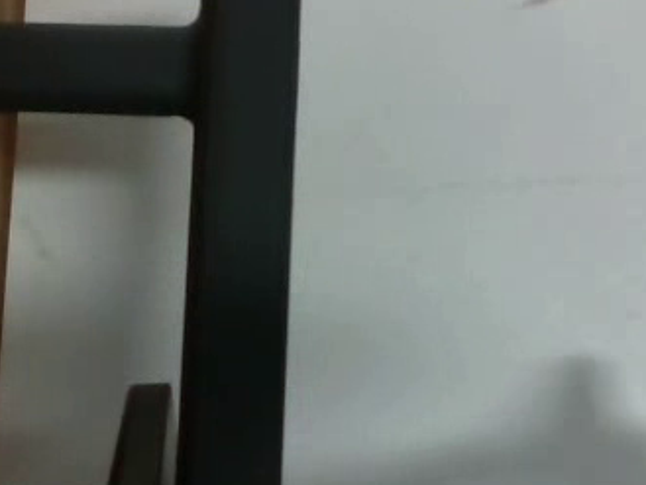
Compute the depth of the black handle at (240, 183) in camera coordinates.
Answer:
The depth is 162 mm.
What's the range from the camera to point (222, 399)?
Answer:
Estimated at 157 mm.
closest to cam between point (576, 77) and point (132, 50)?
Answer:
Point (132, 50), it seems.
Estimate the distance from the camera to point (61, 328).
Answer:
230 mm or so.
